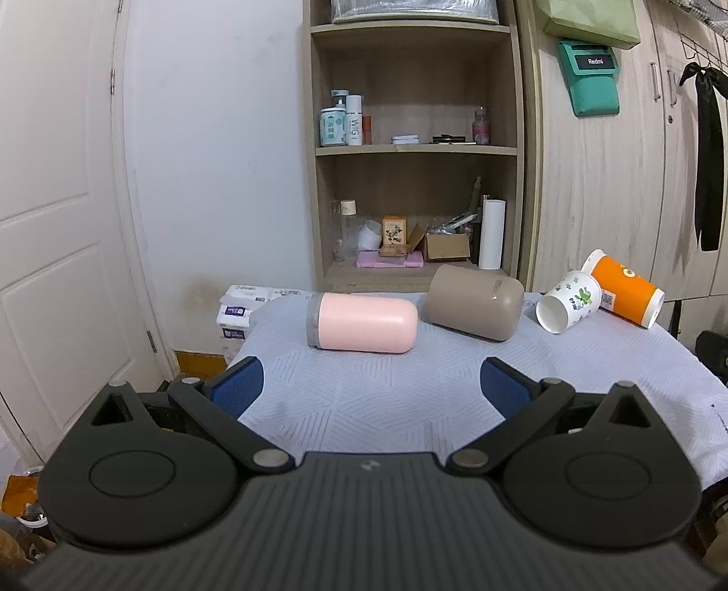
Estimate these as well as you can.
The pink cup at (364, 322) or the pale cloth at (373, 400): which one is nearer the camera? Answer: The pale cloth.
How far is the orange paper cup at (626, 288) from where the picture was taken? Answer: 38.2 cm.
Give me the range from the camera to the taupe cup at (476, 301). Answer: 36.2 cm.
